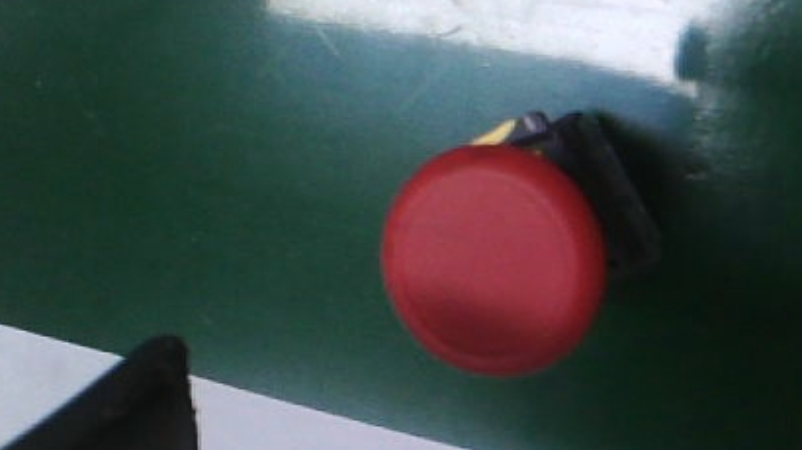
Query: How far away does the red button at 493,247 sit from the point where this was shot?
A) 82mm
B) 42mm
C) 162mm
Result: C) 162mm
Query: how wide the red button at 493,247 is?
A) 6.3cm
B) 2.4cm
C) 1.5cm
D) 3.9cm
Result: D) 3.9cm
